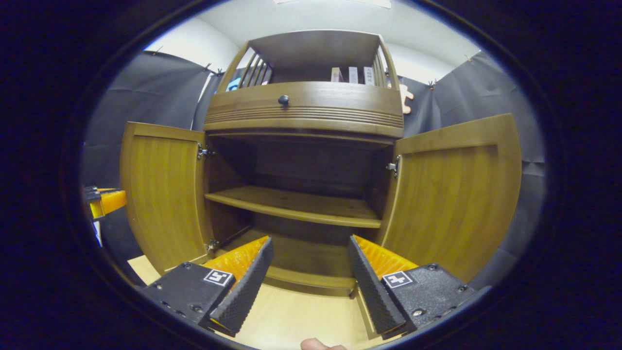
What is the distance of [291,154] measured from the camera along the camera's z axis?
65.5 centimetres

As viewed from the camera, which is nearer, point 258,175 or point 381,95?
point 381,95

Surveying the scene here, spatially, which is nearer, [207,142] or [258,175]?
[207,142]

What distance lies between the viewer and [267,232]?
2.379 feet

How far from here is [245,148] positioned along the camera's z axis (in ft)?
1.96

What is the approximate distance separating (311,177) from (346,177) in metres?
0.15

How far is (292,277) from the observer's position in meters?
0.43

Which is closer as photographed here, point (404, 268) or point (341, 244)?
point (404, 268)

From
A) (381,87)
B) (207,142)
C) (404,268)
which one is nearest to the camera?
(404,268)

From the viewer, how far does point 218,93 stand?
0.37 metres

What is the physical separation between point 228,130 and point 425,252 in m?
0.53

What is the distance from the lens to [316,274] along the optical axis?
1.499 feet

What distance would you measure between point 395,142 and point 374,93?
0.15m

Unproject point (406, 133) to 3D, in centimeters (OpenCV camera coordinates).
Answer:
(58.3, -31.3, 80.2)

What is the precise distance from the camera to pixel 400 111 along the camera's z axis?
0.961ft

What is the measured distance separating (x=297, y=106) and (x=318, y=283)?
59.6cm

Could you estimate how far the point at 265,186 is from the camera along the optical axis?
0.66m

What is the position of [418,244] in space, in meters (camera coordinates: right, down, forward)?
(0.169, 0.118, 0.185)

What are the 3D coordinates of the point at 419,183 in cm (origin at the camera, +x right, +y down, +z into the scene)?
(18.0, 0.8, 21.7)

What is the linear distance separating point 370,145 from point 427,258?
33.9cm

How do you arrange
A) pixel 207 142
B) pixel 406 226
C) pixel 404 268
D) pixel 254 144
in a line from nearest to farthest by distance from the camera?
1. pixel 404 268
2. pixel 406 226
3. pixel 207 142
4. pixel 254 144

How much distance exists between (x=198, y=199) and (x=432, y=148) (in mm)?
594

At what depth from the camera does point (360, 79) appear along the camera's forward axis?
21.49 inches
